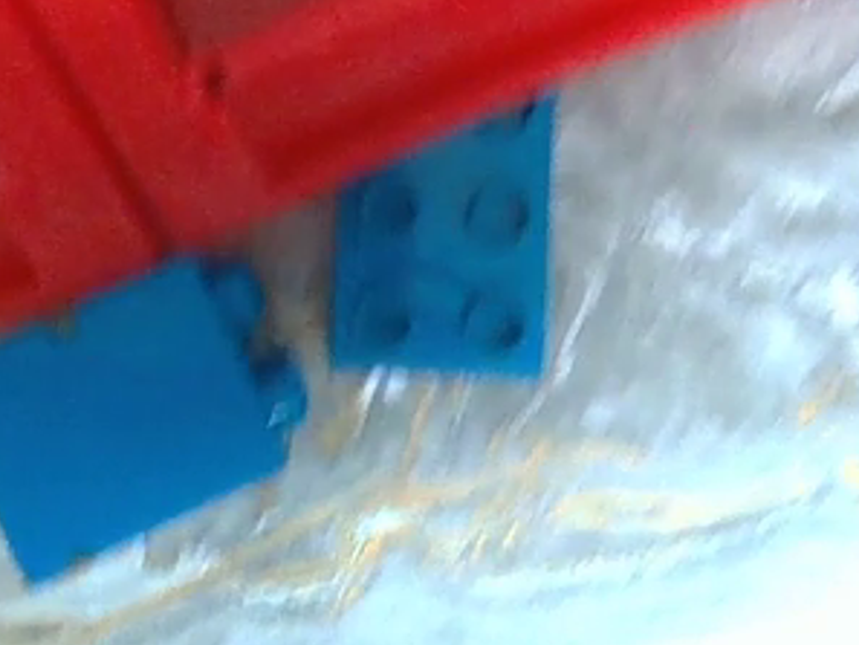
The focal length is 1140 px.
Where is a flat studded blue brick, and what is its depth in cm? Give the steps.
Pixel: (443, 235)
Opposite edges: (332, 233), (552, 237)
Size in the image = sqrt((552 - 332)^2 + (237 - 233)^2) = 220 px
Real size ≈ 3.2 cm
Depth = focal length * real size / size in the image = 1140 * 3.2 / 220 = 16.6 cm
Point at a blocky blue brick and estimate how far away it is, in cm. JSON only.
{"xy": [120, 409], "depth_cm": 15.1}
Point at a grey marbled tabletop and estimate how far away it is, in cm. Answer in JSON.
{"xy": [828, 201], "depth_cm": 18.9}
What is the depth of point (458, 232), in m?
0.165
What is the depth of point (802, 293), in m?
0.188
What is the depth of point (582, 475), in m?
0.185
